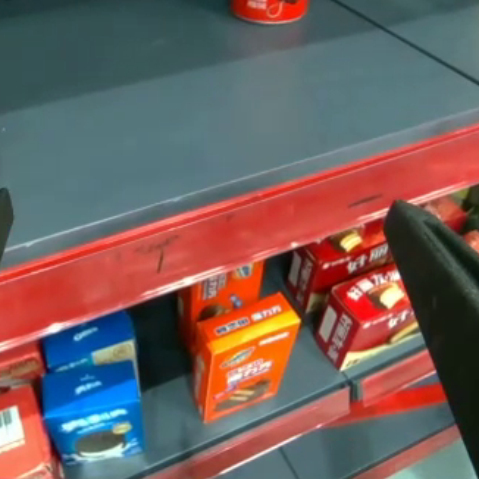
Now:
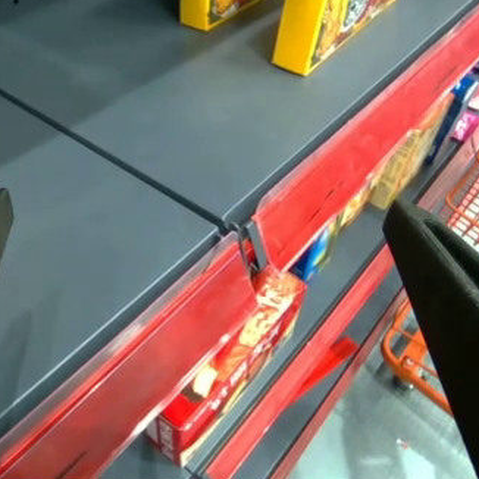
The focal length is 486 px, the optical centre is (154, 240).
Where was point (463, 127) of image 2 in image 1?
out of view
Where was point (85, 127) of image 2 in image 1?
[398, 28]
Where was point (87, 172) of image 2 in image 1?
[400, 53]
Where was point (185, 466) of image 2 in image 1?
[343, 371]
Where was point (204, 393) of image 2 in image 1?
[389, 305]
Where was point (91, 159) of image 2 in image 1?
[403, 46]
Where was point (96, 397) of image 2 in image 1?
[399, 165]
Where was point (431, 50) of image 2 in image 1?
out of view
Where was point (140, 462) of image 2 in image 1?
[305, 353]
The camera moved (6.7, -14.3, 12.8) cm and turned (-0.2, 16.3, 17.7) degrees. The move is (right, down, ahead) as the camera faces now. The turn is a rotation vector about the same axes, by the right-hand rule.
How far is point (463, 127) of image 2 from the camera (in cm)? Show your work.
In image 1: out of view, so can't triangulate
Depth by eye ~ 92.3 cm
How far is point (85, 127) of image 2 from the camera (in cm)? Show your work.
In image 1: (398, 28)
Lens distortion: small
Corrected for the turn = (398, 28) rotated by (0.2, -16.3, -17.7) degrees = (177, 3)
Disparity in y = 3 - 127 = -124 px
Pixels from centre = 3 - 240 = -237 px
Depth = (focal length * move down - pixels from centre * move ahead) / disparity = (486 * (-14.3) - (-237) * 12.8) / (-124) = (-6949.8 - (-3033.6)) / (-124) = -3916.2 / (-124) = 31.6 cm
